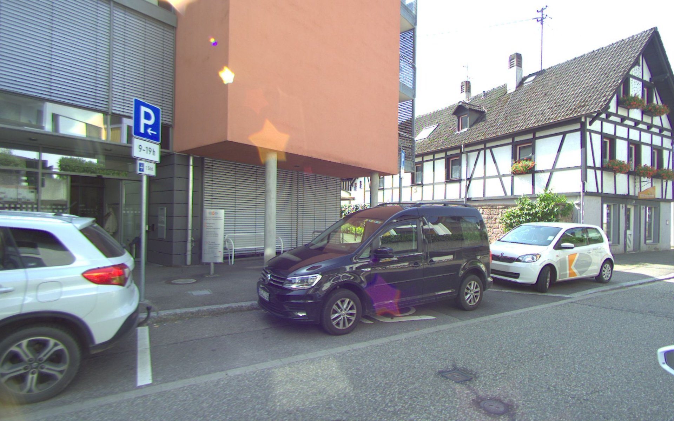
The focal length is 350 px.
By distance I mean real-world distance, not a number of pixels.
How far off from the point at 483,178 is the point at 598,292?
10508 millimetres

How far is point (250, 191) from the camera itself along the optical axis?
11219 millimetres

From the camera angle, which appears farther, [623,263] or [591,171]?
[591,171]

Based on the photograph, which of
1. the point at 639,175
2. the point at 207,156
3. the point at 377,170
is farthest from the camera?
the point at 639,175

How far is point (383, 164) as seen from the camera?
41.5 feet

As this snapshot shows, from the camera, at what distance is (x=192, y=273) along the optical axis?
8295 millimetres

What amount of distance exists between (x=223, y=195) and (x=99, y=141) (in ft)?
11.1

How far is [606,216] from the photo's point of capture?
14855mm

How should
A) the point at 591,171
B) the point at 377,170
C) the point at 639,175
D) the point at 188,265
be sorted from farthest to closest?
1. the point at 639,175
2. the point at 591,171
3. the point at 377,170
4. the point at 188,265

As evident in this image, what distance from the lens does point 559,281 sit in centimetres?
853

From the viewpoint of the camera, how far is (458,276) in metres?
6.10

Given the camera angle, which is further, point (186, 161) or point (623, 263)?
point (623, 263)

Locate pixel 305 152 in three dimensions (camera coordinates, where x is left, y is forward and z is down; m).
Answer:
(0.94, 9.55, -1.61)

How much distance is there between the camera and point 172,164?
9.26 meters

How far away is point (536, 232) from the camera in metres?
9.31

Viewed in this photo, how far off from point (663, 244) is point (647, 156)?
174 inches

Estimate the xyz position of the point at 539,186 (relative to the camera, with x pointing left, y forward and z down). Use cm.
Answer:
(-861, 1492, -113)

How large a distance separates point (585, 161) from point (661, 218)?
7131 millimetres

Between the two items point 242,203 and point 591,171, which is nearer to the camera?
point 242,203

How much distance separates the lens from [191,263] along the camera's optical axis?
9562 millimetres

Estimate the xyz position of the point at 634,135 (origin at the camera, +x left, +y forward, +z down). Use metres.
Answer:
(-13.24, 15.52, -3.35)

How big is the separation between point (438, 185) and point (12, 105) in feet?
59.3

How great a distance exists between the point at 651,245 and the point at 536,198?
7.67 m
